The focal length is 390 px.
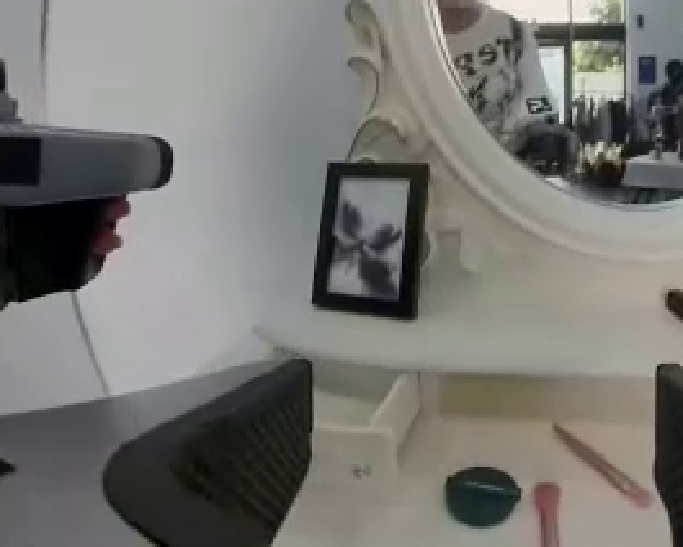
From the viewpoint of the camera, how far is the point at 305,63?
0.48 metres

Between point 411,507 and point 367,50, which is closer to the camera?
point 411,507

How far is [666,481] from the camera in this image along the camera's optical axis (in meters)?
0.06

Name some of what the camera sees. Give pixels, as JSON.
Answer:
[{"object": "small drawer", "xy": [367, 421]}]

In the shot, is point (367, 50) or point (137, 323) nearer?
point (367, 50)

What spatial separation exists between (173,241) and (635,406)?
74.2 centimetres

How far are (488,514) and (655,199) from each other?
13.51 inches

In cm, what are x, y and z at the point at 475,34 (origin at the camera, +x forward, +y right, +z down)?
(34.0, 13.0, -24.9)

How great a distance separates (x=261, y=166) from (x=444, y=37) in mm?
328

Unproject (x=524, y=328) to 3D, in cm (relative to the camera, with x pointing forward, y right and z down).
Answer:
(34.0, 16.5, 5.8)

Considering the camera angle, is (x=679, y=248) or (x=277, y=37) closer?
(x=679, y=248)

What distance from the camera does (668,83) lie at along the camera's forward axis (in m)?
0.28

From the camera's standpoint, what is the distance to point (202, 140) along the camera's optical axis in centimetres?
61.5

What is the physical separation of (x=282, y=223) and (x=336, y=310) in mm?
210

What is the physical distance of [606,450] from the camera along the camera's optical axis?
29.6cm

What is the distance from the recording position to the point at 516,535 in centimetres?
25.7

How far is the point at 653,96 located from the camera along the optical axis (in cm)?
29.7

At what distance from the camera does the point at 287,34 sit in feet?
1.56
